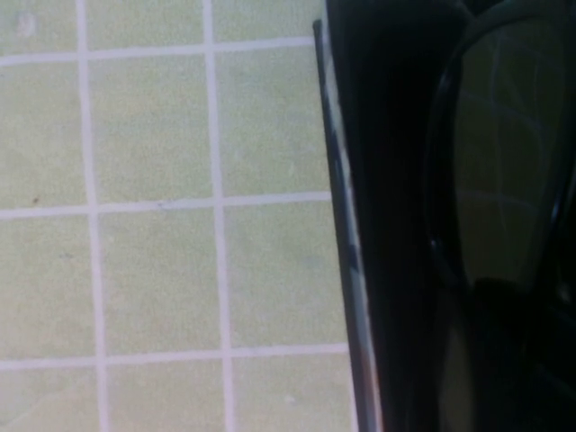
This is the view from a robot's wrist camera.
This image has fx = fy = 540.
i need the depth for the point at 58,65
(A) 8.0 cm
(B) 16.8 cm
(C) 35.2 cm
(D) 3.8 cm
B
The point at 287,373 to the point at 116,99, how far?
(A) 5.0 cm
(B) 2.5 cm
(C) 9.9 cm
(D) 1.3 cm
C
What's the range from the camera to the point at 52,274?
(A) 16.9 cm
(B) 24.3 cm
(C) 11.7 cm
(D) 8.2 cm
A
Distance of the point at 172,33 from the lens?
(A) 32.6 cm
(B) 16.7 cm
B
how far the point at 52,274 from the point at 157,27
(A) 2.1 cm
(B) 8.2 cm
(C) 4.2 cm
B
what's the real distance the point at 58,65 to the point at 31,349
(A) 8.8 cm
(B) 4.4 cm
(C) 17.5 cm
A
